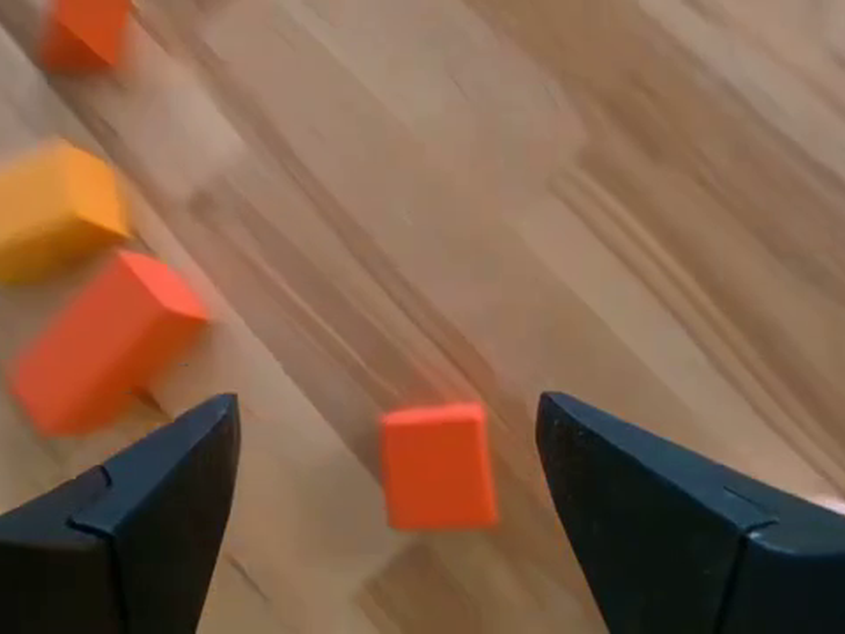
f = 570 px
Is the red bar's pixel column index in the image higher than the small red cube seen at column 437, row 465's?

No

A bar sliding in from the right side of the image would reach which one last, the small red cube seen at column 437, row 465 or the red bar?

The red bar

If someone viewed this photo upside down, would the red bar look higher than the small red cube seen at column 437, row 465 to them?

No

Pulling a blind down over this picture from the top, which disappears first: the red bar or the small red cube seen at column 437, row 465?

The red bar

